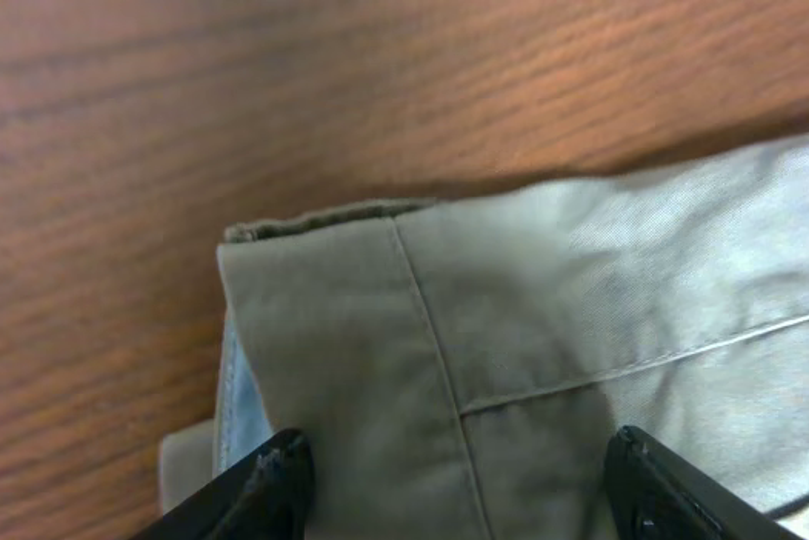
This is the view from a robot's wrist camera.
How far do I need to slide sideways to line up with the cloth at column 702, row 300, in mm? 62 right
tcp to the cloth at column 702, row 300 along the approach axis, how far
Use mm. 40
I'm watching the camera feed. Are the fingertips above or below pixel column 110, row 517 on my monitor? above
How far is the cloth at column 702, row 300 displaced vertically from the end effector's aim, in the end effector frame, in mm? 11 up
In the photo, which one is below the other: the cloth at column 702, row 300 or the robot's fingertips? the robot's fingertips
